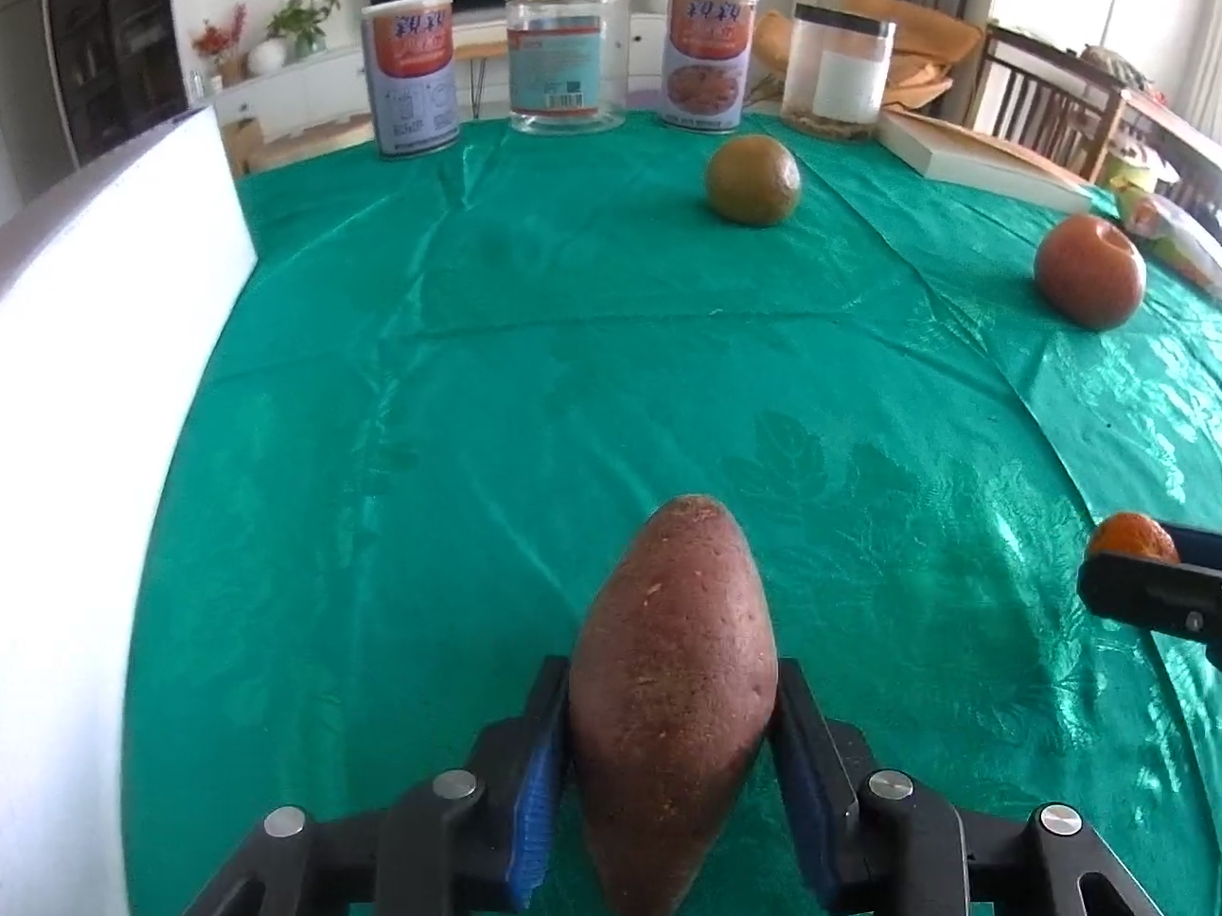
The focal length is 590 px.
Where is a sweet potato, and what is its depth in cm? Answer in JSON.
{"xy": [673, 731], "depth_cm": 8.8}
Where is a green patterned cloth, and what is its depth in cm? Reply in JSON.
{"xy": [581, 371], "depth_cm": 19.0}
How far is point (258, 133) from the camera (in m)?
1.654
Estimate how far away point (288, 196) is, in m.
0.288
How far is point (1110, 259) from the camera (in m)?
0.217
